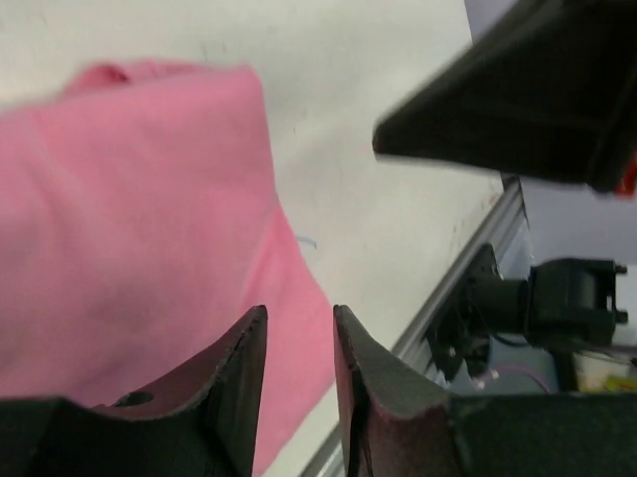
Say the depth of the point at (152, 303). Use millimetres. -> 196 mm.
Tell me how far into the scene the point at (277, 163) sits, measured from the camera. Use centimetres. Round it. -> 27 cm.
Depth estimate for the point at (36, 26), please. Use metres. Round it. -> 0.17 m.
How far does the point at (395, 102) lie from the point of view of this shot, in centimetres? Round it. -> 39 cm.
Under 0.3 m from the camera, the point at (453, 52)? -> No.
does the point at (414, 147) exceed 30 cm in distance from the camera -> No.
